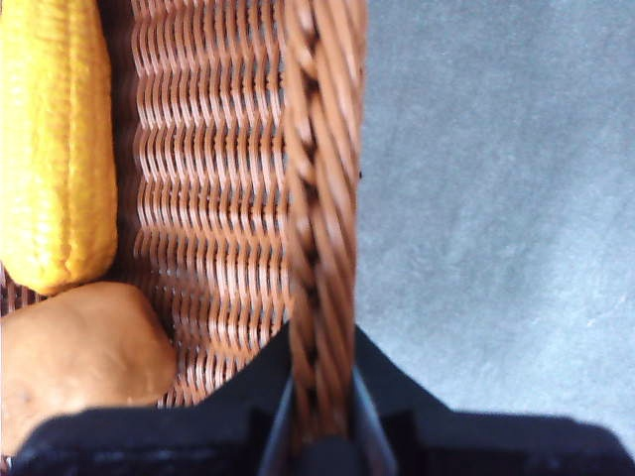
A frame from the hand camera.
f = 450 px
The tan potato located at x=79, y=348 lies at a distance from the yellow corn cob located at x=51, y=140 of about 8.1 cm.
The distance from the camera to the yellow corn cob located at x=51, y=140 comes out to 17.5 cm.
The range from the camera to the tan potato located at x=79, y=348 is 16.2 cm.
